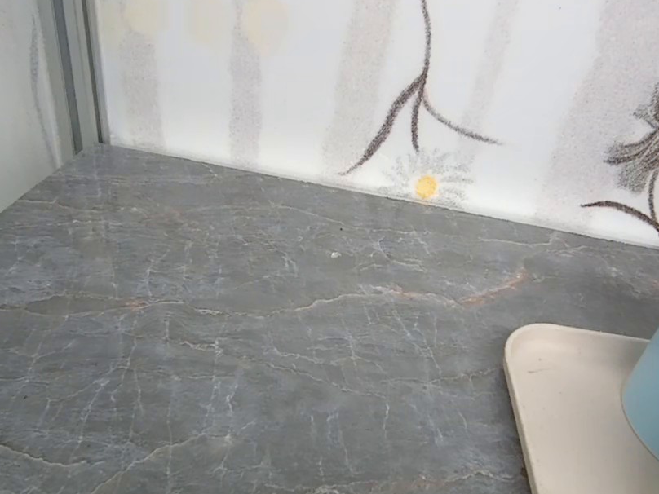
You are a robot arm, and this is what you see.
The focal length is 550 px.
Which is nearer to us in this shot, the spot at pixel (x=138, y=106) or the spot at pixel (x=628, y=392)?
spot at pixel (x=628, y=392)
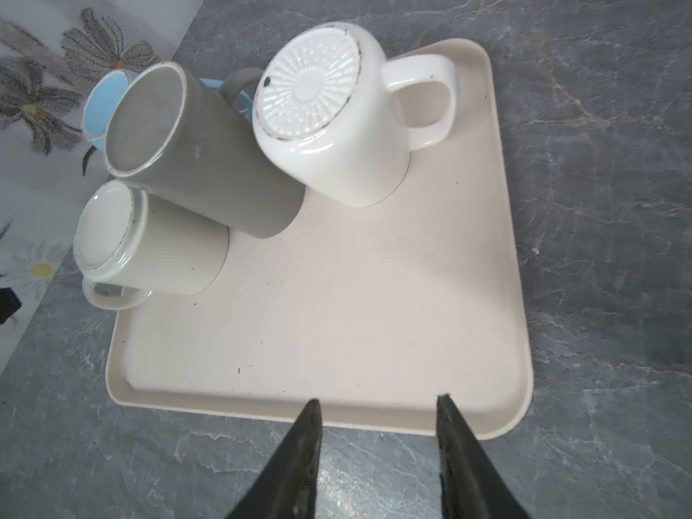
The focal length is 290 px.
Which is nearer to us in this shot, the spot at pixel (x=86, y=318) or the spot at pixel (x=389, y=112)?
spot at pixel (x=389, y=112)
